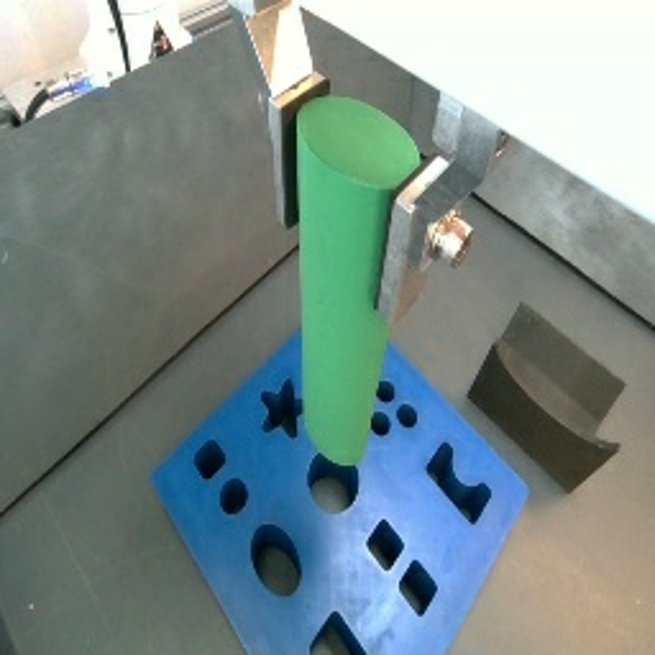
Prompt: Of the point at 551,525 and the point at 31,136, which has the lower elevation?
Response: the point at 551,525

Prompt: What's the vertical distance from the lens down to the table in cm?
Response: 37.1 cm

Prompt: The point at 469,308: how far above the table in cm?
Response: 0.0 cm

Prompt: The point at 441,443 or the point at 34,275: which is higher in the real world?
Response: the point at 34,275

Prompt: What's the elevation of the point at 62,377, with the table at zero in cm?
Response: 4.1 cm

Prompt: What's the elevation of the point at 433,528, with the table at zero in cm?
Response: 4.8 cm

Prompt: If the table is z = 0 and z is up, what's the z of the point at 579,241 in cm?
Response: 2.7 cm

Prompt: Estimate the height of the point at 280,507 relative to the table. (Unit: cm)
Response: 4.8 cm

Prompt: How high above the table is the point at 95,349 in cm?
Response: 4.2 cm

